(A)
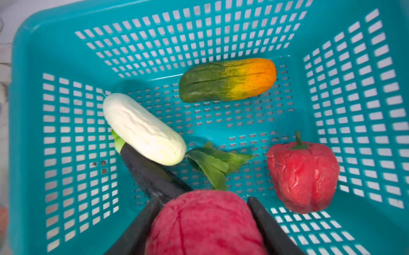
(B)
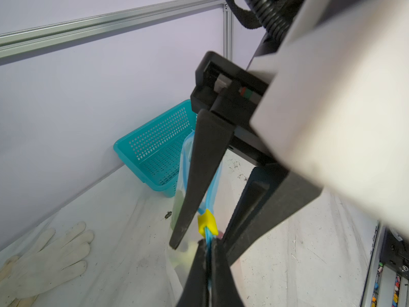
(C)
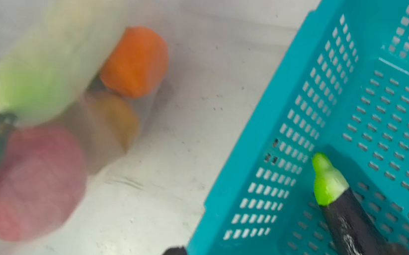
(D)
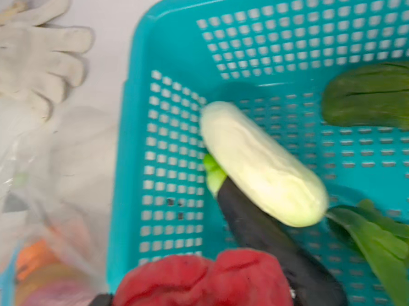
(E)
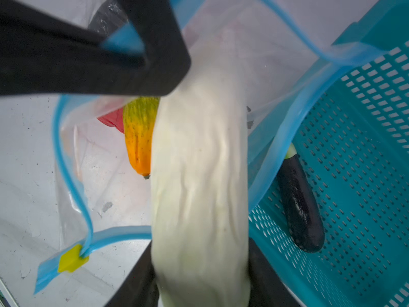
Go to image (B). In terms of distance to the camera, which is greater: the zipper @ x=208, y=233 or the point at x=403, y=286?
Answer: the point at x=403, y=286
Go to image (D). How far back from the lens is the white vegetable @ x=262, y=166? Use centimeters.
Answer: 24.3 cm
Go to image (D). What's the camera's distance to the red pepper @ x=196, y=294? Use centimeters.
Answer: 8.4 cm
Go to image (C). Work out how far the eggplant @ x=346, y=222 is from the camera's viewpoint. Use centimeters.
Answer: 25.2 cm
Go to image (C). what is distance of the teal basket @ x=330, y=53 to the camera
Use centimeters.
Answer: 22.7 cm
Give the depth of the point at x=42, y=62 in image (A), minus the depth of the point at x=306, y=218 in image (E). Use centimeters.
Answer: -7.9 cm
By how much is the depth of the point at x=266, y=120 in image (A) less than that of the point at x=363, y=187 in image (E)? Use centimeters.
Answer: 5.7 cm
